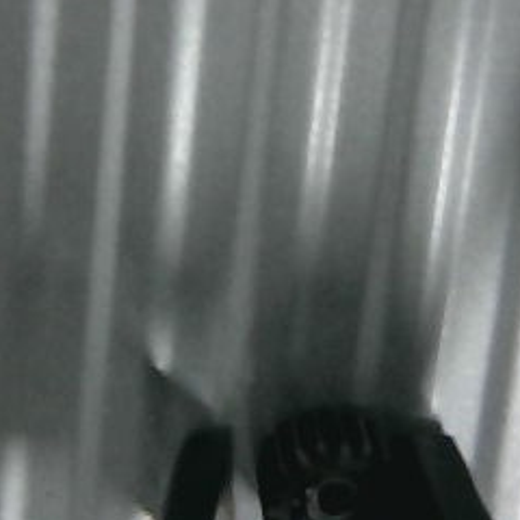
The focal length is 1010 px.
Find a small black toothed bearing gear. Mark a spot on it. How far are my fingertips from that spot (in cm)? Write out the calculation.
Where the fingertips would meet: pixel (314, 497), depth: about 16.0 cm
Small black toothed bearing gear: pixel (326, 479), depth: about 14.3 cm
Ahead = object depth - fingertip depth = 14.3 - 16.0 = -1.7 cm
Right of the fingertips: about 0.0 cm
Down from the fingertips: about -0.9 cm
Total distance = sqrt(ahead^2 + right^2 + down^2) = sqrt((-1.7)^2 + 0.0^2 + (-0.9)^2) = 1.9 cm
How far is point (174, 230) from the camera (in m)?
0.146
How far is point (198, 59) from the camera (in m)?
0.142
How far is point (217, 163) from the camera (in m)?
0.145
